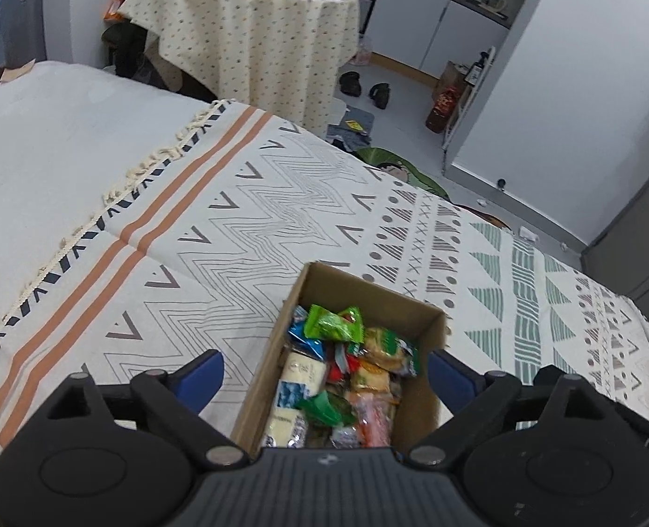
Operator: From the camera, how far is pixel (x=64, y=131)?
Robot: Somewhere near 51.4 centimetres.
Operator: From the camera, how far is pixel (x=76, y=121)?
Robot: Somewhere near 53.8 centimetres.
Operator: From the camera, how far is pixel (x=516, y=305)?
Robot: Somewhere near 51.9 centimetres.
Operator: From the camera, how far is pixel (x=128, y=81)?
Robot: Somewhere near 65.8 centimetres.
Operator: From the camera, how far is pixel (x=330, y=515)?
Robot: Somewhere near 4.4 centimetres.
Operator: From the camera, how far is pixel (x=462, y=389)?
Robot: Somewhere near 10.7 centimetres.
